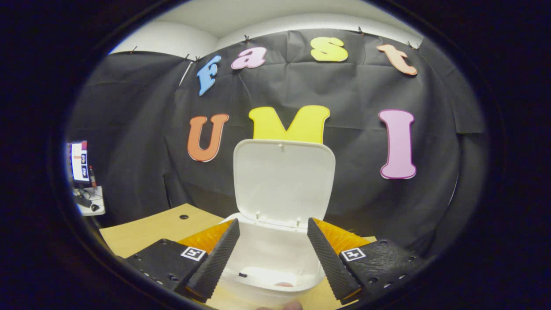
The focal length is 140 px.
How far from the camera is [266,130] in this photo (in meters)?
0.617

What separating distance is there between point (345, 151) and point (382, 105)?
0.294 metres

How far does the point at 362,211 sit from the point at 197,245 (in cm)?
60.6

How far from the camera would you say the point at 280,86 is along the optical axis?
0.594 m

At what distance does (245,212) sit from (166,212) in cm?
73.6

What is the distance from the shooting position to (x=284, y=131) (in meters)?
0.590

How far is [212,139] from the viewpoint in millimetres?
726

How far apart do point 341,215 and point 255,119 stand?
621 millimetres

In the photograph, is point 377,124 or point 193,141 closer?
point 377,124

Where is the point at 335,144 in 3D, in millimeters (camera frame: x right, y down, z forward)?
(236, -47, 513)

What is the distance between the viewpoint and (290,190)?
0.254 metres

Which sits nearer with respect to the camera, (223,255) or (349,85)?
(223,255)

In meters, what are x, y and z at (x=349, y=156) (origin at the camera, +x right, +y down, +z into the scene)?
(0.284, 0.007, 0.491)

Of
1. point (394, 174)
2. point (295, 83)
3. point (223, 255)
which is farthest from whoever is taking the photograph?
point (295, 83)

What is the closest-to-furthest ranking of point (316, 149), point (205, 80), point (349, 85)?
1. point (316, 149)
2. point (349, 85)
3. point (205, 80)

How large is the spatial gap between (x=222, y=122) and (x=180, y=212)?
67.8cm

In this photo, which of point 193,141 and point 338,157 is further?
point 193,141

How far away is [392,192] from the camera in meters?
0.405

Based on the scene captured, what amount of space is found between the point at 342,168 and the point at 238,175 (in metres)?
0.405

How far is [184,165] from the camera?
805 millimetres

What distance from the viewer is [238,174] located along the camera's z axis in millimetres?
275

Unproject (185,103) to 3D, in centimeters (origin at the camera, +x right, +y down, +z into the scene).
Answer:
(-67.2, -44.2, 83.0)

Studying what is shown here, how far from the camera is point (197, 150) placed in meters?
0.764
